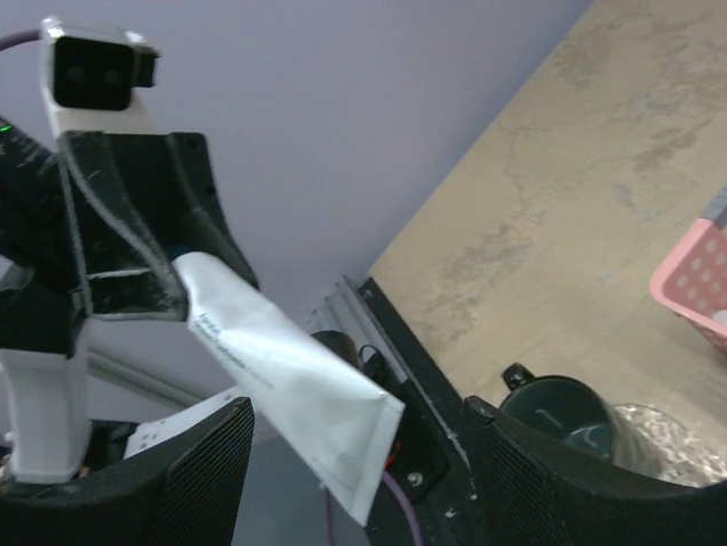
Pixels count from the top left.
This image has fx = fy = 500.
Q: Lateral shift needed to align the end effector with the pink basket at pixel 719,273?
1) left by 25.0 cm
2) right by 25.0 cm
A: 2) right by 25.0 cm
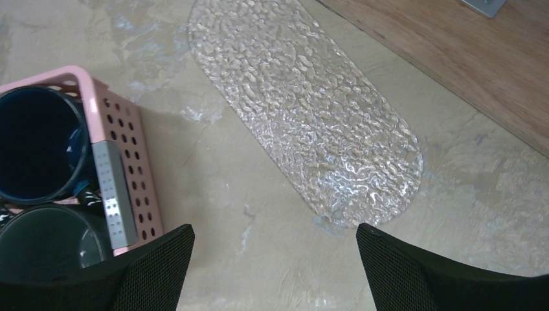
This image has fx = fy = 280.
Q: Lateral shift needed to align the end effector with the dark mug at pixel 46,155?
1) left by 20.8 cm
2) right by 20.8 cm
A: 1) left by 20.8 cm
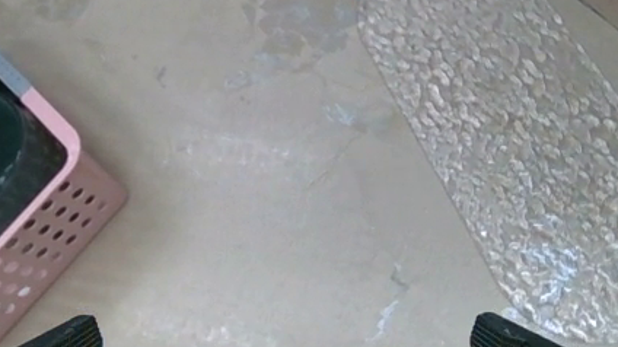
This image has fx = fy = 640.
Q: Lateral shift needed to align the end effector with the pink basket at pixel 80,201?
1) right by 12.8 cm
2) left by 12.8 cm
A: 2) left by 12.8 cm
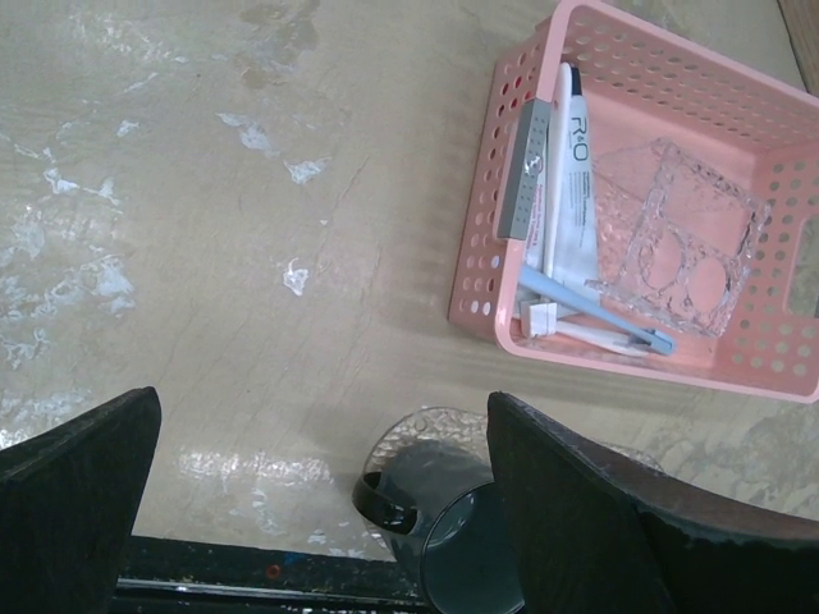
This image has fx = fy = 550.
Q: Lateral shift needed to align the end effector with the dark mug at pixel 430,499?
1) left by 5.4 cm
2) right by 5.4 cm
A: 2) right by 5.4 cm
